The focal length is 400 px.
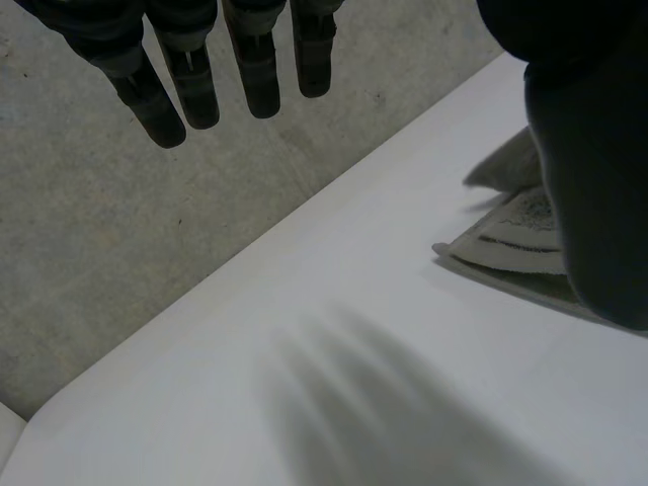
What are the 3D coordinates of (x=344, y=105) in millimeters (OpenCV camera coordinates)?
(36, -253, 714)

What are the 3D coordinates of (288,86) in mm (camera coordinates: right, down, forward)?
(-62, -270, 668)

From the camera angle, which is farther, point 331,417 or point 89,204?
point 89,204

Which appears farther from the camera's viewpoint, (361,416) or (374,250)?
(374,250)

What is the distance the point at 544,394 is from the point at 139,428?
0.360 m

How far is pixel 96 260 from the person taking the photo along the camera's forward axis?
59.7 cm

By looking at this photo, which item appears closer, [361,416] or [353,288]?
[361,416]

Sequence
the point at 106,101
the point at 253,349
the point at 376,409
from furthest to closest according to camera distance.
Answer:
the point at 106,101
the point at 253,349
the point at 376,409

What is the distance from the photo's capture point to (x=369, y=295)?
389mm

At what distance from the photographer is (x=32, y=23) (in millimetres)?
516

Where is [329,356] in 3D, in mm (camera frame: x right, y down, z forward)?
(4, 96, 344)

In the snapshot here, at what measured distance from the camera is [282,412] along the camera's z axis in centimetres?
32.0

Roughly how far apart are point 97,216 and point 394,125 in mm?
534

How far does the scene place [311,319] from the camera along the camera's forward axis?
1.307ft

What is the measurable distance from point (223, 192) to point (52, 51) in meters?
0.293

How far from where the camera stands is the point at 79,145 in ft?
1.842

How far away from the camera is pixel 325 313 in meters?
0.396

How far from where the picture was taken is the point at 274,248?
590 mm

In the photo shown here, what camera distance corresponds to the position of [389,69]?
0.738 m

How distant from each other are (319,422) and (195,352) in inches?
8.39

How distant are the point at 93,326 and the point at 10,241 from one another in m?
0.166

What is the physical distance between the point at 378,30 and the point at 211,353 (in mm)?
622

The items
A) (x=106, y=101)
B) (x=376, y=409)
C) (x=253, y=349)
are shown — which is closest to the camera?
(x=376, y=409)
